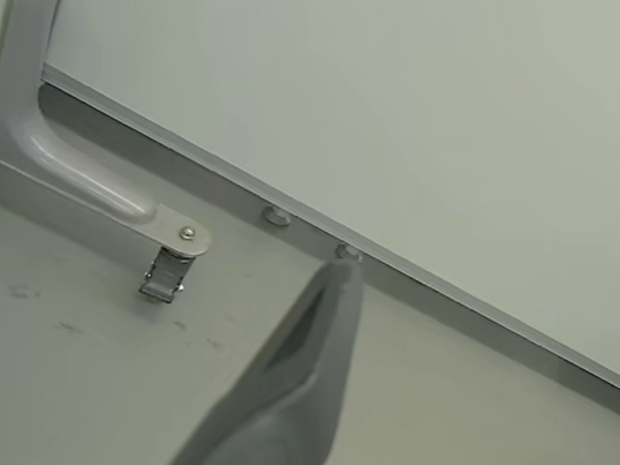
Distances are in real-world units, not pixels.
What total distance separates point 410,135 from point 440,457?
34.9cm

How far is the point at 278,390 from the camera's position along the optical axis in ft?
0.25

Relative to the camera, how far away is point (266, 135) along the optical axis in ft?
2.35

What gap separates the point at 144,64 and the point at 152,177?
148 millimetres

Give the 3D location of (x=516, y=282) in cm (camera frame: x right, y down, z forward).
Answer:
(24.7, 5.9, 75.0)

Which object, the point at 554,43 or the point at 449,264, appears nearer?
the point at 554,43

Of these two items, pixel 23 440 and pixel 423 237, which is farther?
pixel 423 237

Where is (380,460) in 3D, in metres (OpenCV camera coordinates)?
(0.073, 0.233, 0.665)

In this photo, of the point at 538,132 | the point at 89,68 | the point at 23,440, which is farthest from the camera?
the point at 89,68

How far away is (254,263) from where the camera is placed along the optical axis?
2.570 feet

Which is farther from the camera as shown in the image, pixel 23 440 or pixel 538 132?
pixel 538 132

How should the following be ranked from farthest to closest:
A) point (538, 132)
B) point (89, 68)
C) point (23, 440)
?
point (89, 68) → point (538, 132) → point (23, 440)

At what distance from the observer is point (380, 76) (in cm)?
64.2

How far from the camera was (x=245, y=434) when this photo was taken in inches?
2.92

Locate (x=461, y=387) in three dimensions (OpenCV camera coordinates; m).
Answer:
(0.185, 0.190, 0.777)

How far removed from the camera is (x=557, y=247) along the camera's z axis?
70.6 cm

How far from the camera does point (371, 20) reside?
61.3 centimetres

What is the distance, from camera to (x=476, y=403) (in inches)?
30.32

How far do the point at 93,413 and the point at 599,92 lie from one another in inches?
21.10

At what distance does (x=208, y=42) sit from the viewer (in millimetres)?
671

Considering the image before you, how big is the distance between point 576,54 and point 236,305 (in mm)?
432

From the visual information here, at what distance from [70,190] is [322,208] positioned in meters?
0.25

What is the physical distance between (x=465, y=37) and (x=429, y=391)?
0.40 metres
